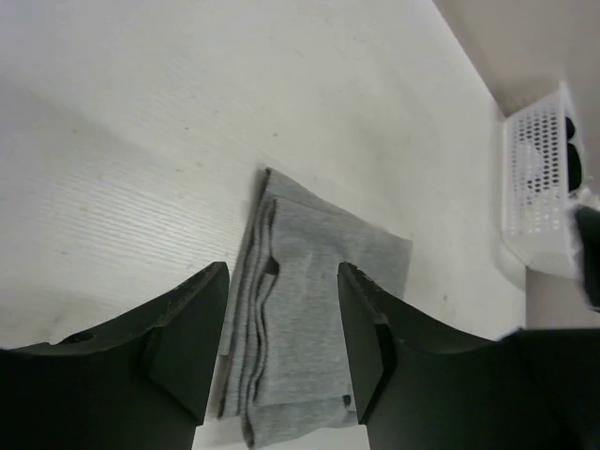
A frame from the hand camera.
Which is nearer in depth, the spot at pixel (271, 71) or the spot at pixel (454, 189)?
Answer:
the spot at pixel (271, 71)
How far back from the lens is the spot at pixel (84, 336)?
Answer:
77 millimetres
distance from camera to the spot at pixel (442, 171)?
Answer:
511 millimetres
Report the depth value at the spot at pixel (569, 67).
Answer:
644 millimetres
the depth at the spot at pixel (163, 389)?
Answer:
83 millimetres
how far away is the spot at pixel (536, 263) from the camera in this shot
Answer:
712 millimetres
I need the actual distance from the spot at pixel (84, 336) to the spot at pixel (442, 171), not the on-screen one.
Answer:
514 millimetres
